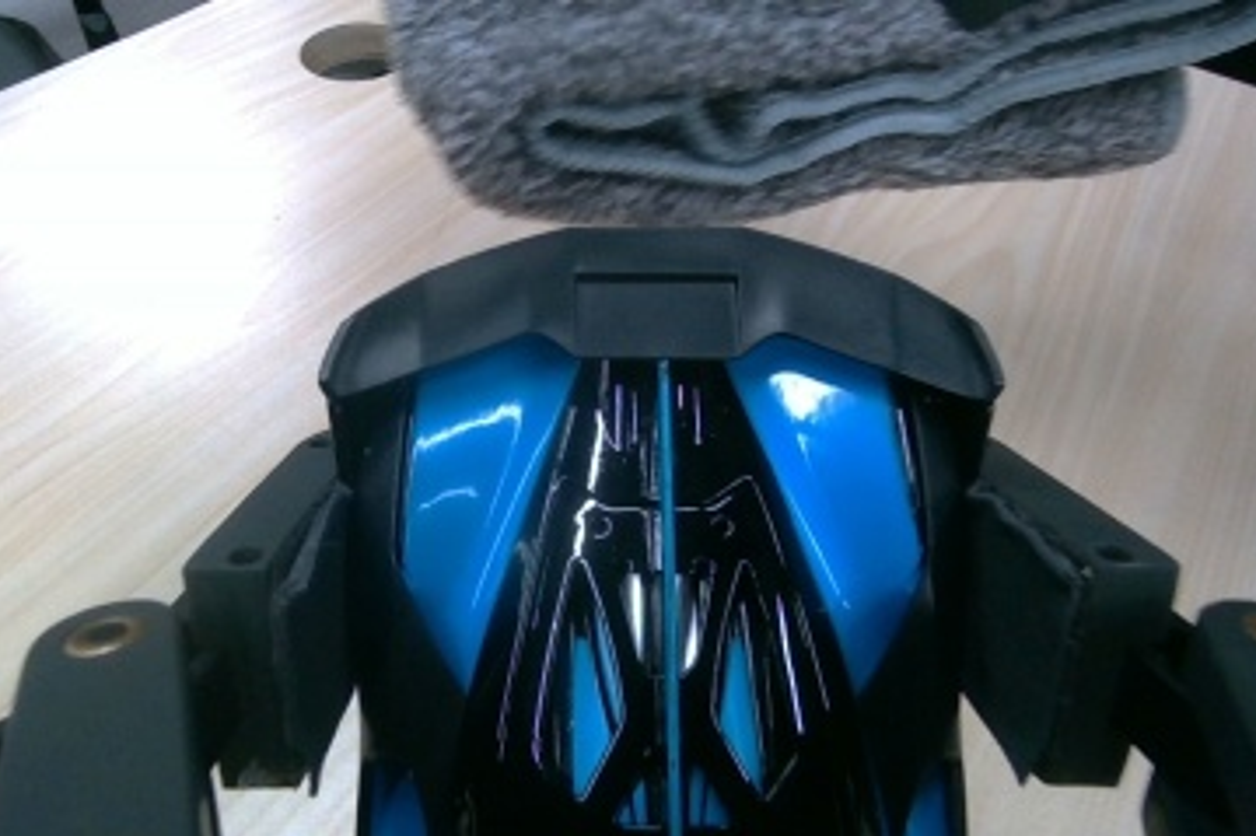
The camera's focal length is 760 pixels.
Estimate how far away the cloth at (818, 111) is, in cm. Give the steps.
True size: about 14.2 cm
Endpoints: (414, 111), (1184, 111)
Size in the image = 1184 - 414 = 770 px
Distance from the camera = focal length * true size / size in the image = 760 * 14.2 / 770 = 14.0 cm
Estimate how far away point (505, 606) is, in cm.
7.0
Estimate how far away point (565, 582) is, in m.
0.070
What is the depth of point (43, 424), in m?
0.216
